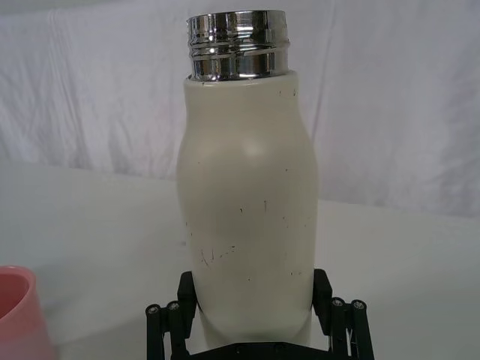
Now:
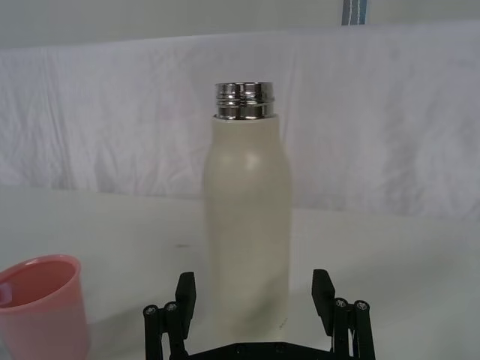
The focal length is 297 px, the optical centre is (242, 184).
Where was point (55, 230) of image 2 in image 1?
[57, 215]
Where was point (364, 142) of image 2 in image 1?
[421, 120]
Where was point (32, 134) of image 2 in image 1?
[46, 108]
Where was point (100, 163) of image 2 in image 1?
[114, 140]
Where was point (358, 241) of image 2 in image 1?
[407, 247]
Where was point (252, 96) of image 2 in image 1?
[248, 35]
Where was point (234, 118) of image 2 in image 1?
[219, 78]
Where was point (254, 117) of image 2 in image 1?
[253, 74]
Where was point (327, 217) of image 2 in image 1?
[367, 212]
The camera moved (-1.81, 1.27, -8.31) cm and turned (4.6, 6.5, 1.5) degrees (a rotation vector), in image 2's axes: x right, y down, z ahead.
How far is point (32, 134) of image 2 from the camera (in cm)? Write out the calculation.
Match in image 1: (46, 108)
Lens distortion: small
With the camera's turn undone = (46, 108) rotated by (-4.6, -6.5, -1.5) degrees = (-4, 133)
Parallax in x = -4 - 32 = -36 px
Pixels from centre = -4 - 242 = -246 px
Depth = (focal length · move right - pixels from centre · move ahead) / parallax = (297 · (-1.81) - (-246) · (-8.31)) / (-36) = (-537.57 - 2044.26) / (-36) = -2581.83 / (-36) = 71.7 cm
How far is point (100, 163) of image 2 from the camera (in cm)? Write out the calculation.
Match in image 1: (114, 140)
Lens distortion: small
With the camera's turn undone = (114, 140) rotated by (-4.6, -6.5, -1.5) degrees = (72, 166)
Parallax in x = 72 - 100 = -28 px
Pixels from centre = 72 - 242 = -170 px
Depth = (focal length · move right - pixels from centre · move ahead) / parallax = (297 · (-1.81) - (-170) · (-8.31)) / (-28) = (-537.57 - 1412.7) / (-28) = -1950.27 / (-28) = 69.7 cm
